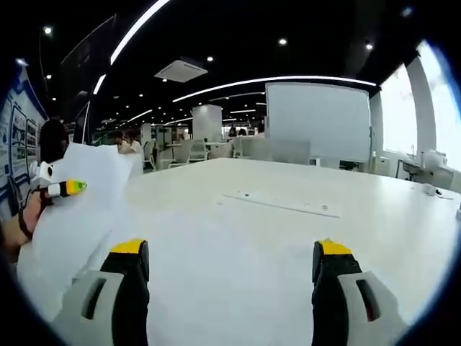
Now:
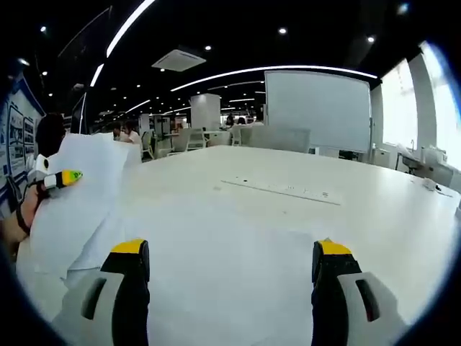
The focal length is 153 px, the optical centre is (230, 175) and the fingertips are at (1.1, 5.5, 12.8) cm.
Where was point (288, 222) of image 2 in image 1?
[289, 234]
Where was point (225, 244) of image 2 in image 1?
[226, 257]
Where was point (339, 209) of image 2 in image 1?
[339, 221]
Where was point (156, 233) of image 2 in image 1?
[159, 244]
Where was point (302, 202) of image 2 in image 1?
[302, 215]
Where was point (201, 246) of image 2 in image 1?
[203, 259]
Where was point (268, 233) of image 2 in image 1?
[269, 246]
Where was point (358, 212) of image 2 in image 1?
[357, 223]
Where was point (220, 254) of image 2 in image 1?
[221, 267]
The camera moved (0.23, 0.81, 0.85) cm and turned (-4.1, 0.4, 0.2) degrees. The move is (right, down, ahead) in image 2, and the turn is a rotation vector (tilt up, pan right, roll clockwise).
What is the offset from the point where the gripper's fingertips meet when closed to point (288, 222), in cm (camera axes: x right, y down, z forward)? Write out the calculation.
In image 1: (289, 234)
Lens distortion: too large to triangulate
Depth: about 21.9 cm
Right of the camera: about 9.0 cm
Down from the camera: about 7.4 cm
Offset = (right, down, depth) - fingertips = (9.0, 7.4, 21.9) - (1.1, 5.5, 12.8) = (7.9, 1.9, 9.1) cm
Between the fingers? no
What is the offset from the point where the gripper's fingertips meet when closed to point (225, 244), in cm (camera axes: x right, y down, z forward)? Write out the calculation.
In image 1: (226, 257)
Lens distortion: small
Corrected for the turn = (226, 257) rotated by (4.1, -0.4, -0.2) degrees = (225, 243)
Disparity in y = 243 - 244 = -1 px, too small to triangulate
Depth: about 18.0 cm
Right of the camera: about -0.7 cm
Down from the camera: about 8.7 cm
Offset = (right, down, depth) - fingertips = (-0.7, 8.7, 18.0) - (1.1, 5.5, 12.8) = (-1.8, 3.2, 5.2) cm
Between the fingers? no
